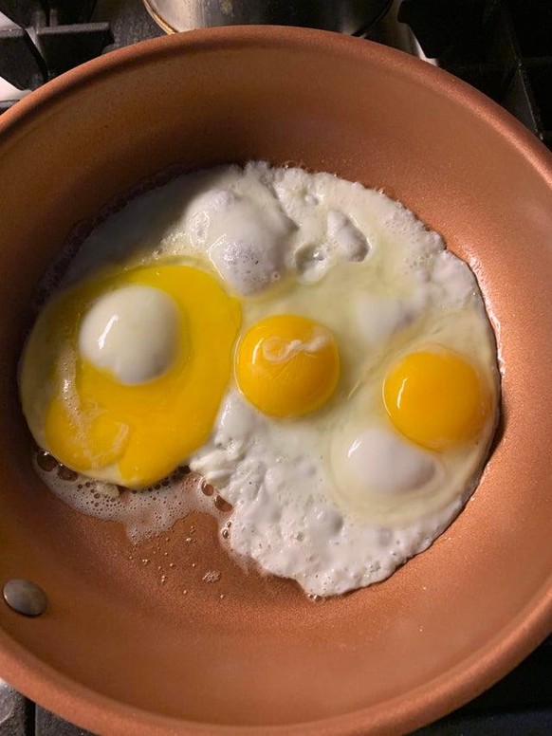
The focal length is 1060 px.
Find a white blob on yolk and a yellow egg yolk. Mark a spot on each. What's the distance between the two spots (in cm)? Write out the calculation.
White blob on yolk: at (131, 334), depth ≈ 37.3 cm
Yellow egg yolk: at (122, 409), depth ≈ 37.7 cm
Offset across the image ≈ 2.7 cm
Depth offset = 37.7 - 37.3 = 0.4 cm
Distance = sqrt(offset across the image^2 + depth offset^2) = sqrt(2.7^2 + 0.4^2) = 2.7 cm
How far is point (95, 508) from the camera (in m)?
0.380
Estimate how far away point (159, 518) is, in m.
0.381
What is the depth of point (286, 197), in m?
0.394
